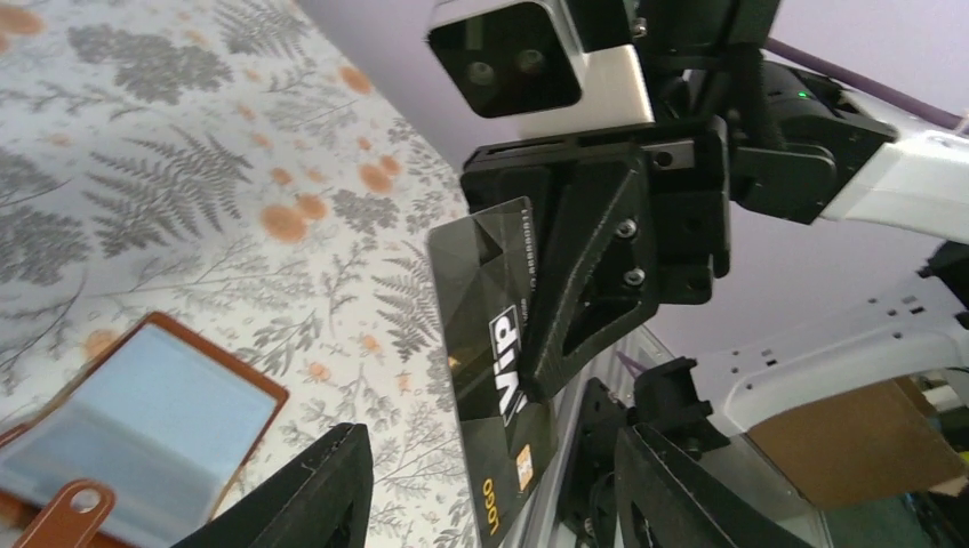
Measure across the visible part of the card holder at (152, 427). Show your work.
True span ~ 10.5 cm
Edge pixels: (55, 397), (219, 501)
Span in pixels = sqrt((219 - 55)**2 + (501 - 397)**2) = 194 px
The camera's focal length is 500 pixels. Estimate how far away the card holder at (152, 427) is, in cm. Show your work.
Depth = focal length * true span / span in pixels = 500 * 10.5 / 194 = 27.1 cm
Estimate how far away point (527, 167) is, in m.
0.18
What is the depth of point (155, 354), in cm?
30.2
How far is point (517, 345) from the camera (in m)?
0.14
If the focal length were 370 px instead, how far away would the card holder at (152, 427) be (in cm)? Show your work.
Depth = focal length * true span / span in pixels = 370 * 10.5 / 194 = 20.0 cm
